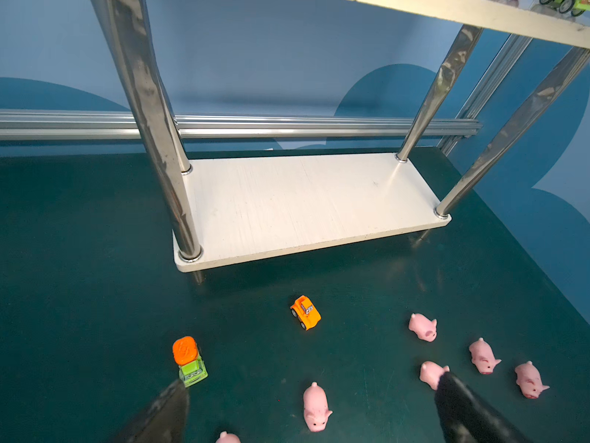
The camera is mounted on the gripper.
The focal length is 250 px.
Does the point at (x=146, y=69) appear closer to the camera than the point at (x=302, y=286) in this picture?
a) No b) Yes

b) Yes

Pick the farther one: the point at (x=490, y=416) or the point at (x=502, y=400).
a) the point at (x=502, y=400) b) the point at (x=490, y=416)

a) the point at (x=502, y=400)

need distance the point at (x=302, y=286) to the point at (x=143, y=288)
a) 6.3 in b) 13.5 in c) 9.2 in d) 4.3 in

c) 9.2 in

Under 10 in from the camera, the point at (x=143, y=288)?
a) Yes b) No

b) No

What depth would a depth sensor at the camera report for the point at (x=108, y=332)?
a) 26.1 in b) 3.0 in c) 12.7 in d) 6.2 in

c) 12.7 in

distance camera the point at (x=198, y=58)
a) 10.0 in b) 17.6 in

b) 17.6 in

